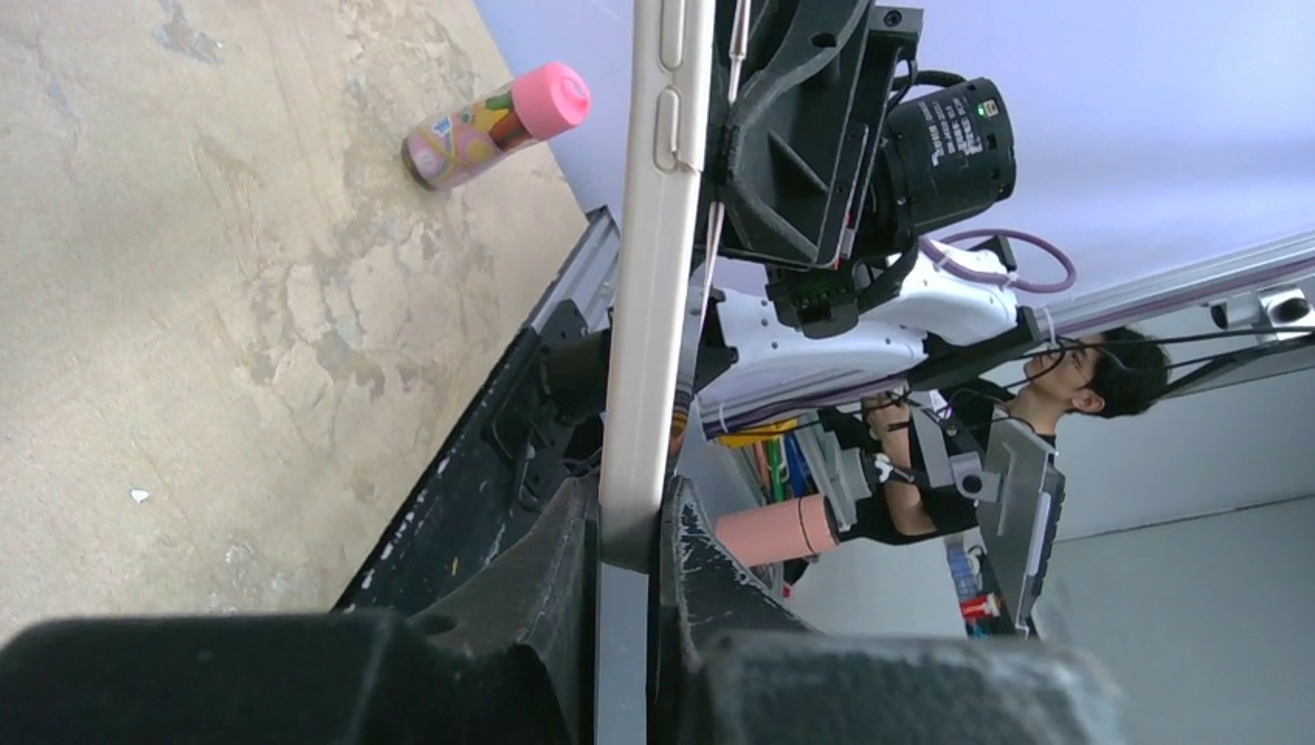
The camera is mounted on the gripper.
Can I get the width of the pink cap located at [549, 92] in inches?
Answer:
1.9 in.
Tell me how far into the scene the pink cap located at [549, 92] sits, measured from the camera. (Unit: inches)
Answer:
16.5 in.
